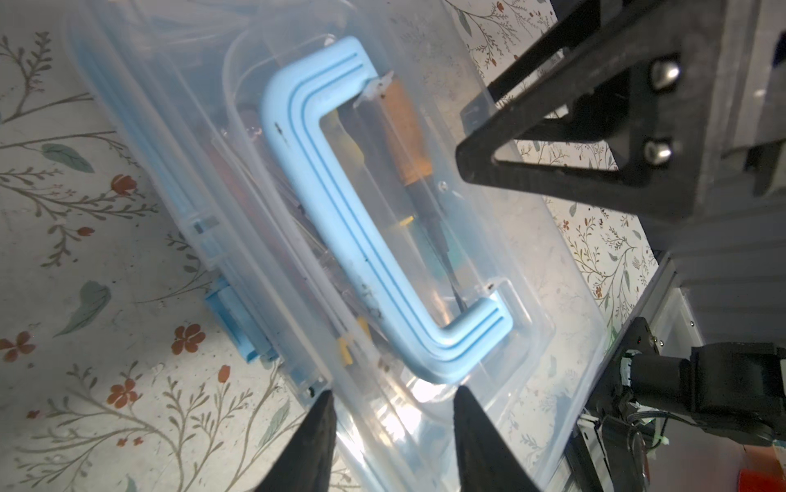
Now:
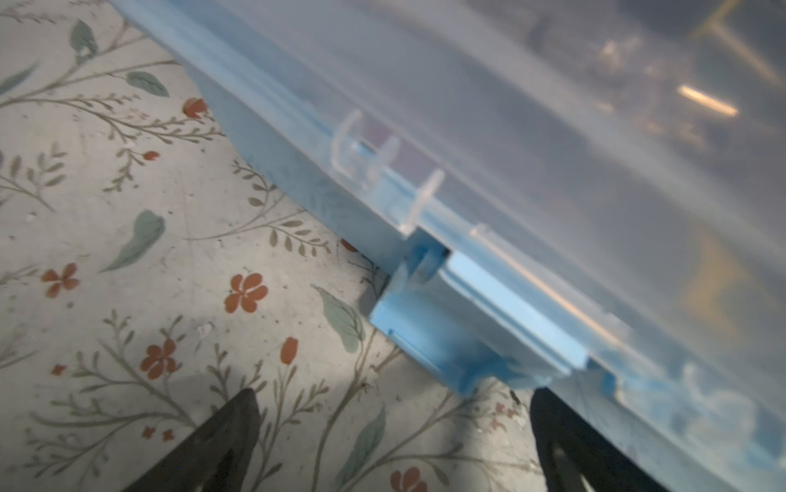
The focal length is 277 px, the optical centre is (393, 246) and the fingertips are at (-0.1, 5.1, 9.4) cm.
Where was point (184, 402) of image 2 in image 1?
[147, 418]
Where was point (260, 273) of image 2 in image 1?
[198, 323]
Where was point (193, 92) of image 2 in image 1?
[120, 169]
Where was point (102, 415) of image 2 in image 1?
[80, 438]
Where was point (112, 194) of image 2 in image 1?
[52, 269]
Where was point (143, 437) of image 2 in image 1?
[118, 445]
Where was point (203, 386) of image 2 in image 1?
[161, 406]
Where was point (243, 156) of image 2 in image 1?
[177, 234]
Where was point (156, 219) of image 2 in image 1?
[101, 288]
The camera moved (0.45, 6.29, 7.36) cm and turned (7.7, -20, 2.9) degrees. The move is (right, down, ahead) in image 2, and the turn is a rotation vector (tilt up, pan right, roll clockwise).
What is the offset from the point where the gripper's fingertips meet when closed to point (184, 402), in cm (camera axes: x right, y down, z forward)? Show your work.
In image 1: (147, 418)
Lens distortion: small
Corrected for the turn = (147, 418) rotated by (-7.7, 20, -2.9) degrees = (278, 440)
Disparity in x = 278 - 184 = 94 px
Pixels from centre = 278 - 393 = -115 px
Depth = (focal length × move right - pixels from centre × move ahead) / disparity = (277 × 0.45 - (-115) × 7.36) / 94 = (124.65 - (-846.4)) / 94 = 971.05 / 94 = 10.3 cm
Right of the camera ≈ -7.8 cm
Down from the camera ≈ 5.4 cm
Offset = (right, down, depth) - fingertips = (-7.8, 5.4, 10.3) - (-0.1, 5.1, 9.4) = (-7.7, 0.3, 0.9) cm
Would closing now pinch that exact spot? no
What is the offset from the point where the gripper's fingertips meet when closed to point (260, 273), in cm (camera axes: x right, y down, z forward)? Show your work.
In image 1: (198, 323)
Lens distortion: small
Corrected for the turn = (198, 323) rotated by (-7.7, 20, -2.9) degrees = (317, 356)
Disparity in y = 356 - 273 = 83 px
Pixels from centre = 356 - 246 = 110 px
Depth = (focal length × move down - pixels from centre × move ahead) / disparity = (277 × 6.29 - 110 × 7.36) / 83 = (1742.33 - 809.6) / 83 = 932.73 / 83 = 11.2 cm
Right of the camera = (x - centre x) × depth / focal length = (260 - 393) × 11.2 / 277 = -5.4 cm
Down from the camera = (y - centre y) × depth / focal length = (273 - 246) × 11.2 / 277 = 1.1 cm
Offset = (right, down, depth) - fingertips = (-5.4, 1.1, 11.2) - (-0.1, 5.1, 9.4) = (-5.3, -4.0, 1.8) cm
Would closing now pinch that exact spot? no
